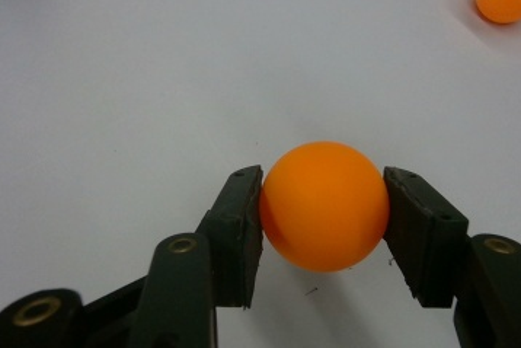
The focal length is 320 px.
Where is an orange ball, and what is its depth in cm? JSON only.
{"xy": [323, 206], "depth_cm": 7.1}
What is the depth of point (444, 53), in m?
0.19
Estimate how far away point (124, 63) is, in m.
0.17
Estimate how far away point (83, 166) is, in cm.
14.9
